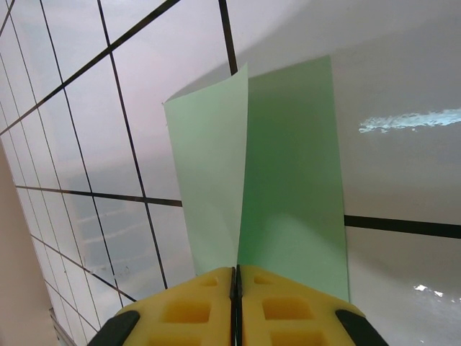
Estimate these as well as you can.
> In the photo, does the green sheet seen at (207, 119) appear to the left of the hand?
Yep
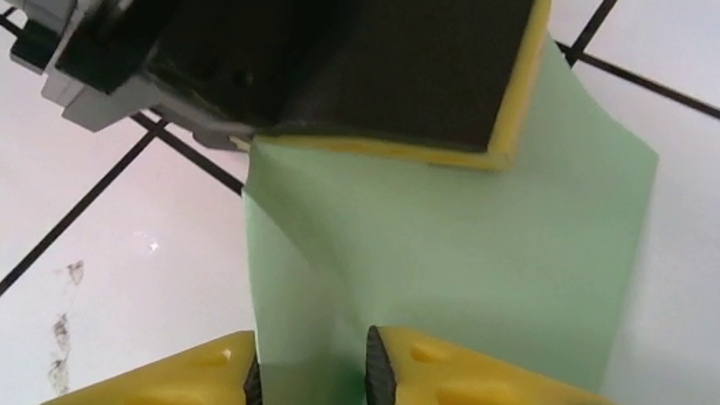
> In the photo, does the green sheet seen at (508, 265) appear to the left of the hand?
Nope
